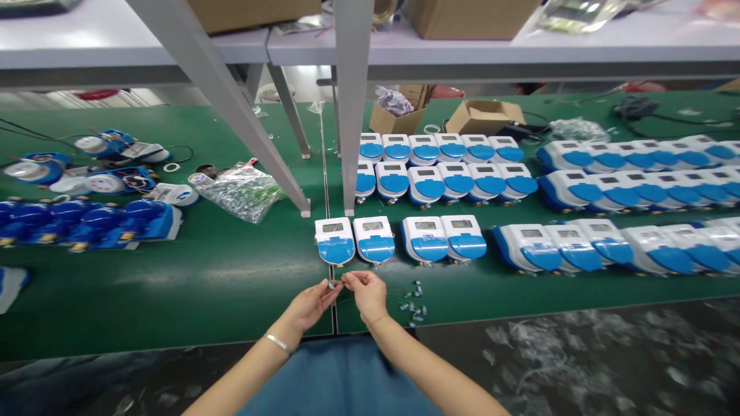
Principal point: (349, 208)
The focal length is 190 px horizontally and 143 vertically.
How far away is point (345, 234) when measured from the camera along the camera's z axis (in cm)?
45.5

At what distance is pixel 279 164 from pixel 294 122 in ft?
1.104

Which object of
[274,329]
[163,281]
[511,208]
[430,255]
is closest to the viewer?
[274,329]

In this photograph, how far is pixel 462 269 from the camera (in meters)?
0.515

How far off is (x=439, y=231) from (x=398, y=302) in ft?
0.843

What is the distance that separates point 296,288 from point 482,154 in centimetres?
77.9

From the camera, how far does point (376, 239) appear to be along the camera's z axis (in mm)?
449

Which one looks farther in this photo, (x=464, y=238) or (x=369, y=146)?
(x=369, y=146)

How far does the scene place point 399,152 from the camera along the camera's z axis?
2.013ft

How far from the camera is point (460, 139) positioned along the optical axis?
0.637 m

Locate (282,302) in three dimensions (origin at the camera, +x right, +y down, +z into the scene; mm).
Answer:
(-173, 321, 478)

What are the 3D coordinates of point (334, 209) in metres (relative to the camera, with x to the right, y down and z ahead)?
(-0.053, 0.003, 0.617)

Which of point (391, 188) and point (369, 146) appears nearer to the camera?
point (391, 188)

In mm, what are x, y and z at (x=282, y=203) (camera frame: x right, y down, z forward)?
(-229, -22, 625)

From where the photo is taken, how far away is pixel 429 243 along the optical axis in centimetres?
44.3

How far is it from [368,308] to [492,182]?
0.556 meters

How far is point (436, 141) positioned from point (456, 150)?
77 millimetres

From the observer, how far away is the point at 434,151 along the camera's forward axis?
61.3cm

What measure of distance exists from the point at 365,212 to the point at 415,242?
209 mm

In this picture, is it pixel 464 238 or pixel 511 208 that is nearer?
pixel 464 238

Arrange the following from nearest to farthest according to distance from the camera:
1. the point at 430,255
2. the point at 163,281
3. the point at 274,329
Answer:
the point at 274,329 → the point at 430,255 → the point at 163,281

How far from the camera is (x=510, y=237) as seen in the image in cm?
47.2

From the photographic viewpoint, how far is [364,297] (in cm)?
35.1
